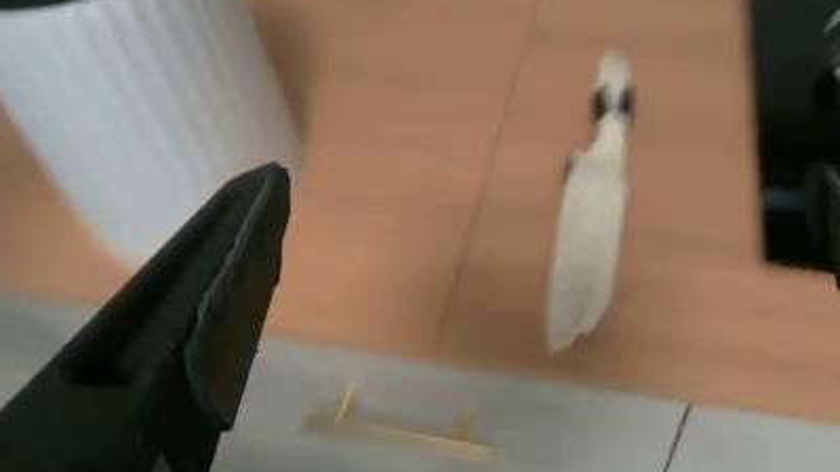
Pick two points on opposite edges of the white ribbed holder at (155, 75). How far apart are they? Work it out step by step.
Physical span ~ 14.1 cm
Endpoints: (21, 131), (257, 34)
Apparent span = sqrt((257 - 21)**2 + (131 - 34)**2) = 255 px
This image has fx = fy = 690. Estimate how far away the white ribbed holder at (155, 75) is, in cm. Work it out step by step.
Distance = focal length * physical span / apparent span = 690 * 14.1 / 255 = 38.2 cm
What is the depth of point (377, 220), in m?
0.47
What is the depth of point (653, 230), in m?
0.45
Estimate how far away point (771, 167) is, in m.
0.48
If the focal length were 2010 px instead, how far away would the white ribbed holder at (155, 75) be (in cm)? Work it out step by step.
Distance = focal length * physical span / apparent span = 2010 * 14.1 / 255 = 111.1 cm
